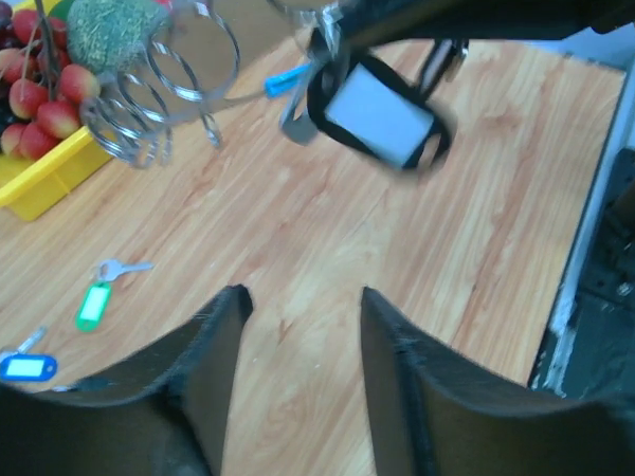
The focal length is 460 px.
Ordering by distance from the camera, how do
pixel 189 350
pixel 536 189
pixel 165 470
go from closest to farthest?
pixel 165 470
pixel 189 350
pixel 536 189

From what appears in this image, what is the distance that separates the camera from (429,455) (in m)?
0.069

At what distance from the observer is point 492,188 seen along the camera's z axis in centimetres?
49.3

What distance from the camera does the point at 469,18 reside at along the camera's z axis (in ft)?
0.381

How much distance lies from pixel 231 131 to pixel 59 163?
18.5 centimetres

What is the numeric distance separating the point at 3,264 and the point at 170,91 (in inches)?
16.44

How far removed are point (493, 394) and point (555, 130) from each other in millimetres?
549

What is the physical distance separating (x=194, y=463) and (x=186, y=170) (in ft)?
1.468

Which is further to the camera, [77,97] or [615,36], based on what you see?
[615,36]

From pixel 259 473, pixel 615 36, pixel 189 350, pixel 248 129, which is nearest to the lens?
pixel 189 350

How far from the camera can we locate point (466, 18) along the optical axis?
0.380 ft

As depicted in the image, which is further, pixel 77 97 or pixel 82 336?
pixel 77 97

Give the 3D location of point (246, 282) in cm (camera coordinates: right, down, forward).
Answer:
(-6.8, 4.3, 43.0)

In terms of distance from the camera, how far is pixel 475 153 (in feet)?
1.700

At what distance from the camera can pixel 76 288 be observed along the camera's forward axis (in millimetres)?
423

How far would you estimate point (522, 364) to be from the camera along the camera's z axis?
0.395 m

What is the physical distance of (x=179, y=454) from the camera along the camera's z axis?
0.075 metres

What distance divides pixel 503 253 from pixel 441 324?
0.102 m

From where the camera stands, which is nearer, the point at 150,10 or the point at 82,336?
the point at 82,336

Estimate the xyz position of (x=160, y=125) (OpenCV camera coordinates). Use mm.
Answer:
(-45, -32, 128)

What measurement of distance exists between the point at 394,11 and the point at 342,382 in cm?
32.9

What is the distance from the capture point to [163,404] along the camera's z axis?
0.217ft

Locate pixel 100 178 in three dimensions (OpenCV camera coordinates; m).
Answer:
(-0.238, -0.065, 0.492)
